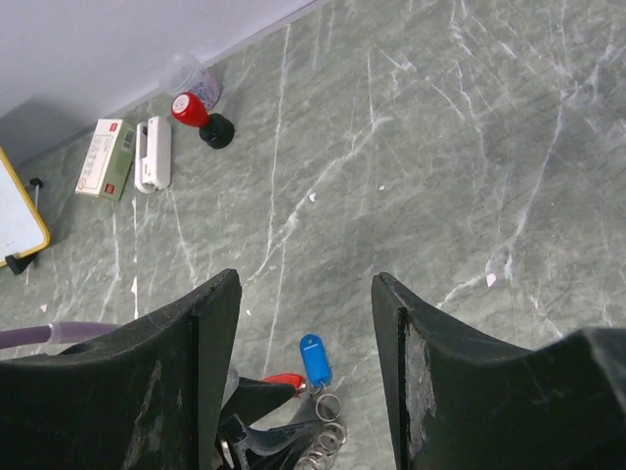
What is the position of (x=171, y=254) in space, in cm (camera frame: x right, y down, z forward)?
(-18.5, 2.7, 47.8)

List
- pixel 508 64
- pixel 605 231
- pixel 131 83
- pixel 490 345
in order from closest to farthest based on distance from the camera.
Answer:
1. pixel 490 345
2. pixel 605 231
3. pixel 508 64
4. pixel 131 83

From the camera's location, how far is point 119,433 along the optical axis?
0.062 meters

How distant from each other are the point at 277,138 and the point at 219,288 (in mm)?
362

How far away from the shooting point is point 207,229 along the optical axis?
1.525 ft

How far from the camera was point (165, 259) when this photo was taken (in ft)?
1.574

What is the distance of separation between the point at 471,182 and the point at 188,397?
324mm

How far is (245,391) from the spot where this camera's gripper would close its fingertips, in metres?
0.184

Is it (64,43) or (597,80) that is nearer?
(597,80)

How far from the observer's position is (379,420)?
32.9 cm

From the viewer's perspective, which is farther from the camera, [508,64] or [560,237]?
[508,64]

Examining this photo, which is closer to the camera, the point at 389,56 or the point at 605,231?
the point at 605,231

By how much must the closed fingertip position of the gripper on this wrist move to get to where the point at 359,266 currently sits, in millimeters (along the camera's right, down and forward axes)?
(41, 17, 225)

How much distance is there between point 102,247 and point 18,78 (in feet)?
0.881

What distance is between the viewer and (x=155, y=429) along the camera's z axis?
2.81 inches

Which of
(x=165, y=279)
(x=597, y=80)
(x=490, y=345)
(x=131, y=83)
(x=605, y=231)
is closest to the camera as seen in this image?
(x=490, y=345)

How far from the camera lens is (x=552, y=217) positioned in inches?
12.50

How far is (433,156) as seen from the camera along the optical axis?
1.226 ft

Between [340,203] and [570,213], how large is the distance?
20.5 centimetres

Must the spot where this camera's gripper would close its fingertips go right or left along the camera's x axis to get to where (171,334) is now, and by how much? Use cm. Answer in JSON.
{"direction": "left", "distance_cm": 2.9}

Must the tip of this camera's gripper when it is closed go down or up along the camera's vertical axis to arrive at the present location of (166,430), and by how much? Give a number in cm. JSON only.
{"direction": "down", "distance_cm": 2.3}

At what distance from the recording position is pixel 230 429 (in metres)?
0.221

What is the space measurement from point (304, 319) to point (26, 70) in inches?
20.65

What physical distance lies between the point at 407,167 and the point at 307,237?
124mm

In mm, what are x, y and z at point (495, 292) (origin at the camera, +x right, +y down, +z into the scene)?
(146, 50, 320)

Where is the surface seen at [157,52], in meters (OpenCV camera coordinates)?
(-0.232, -0.257, 0.544)

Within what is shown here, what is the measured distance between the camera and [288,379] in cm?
36.7
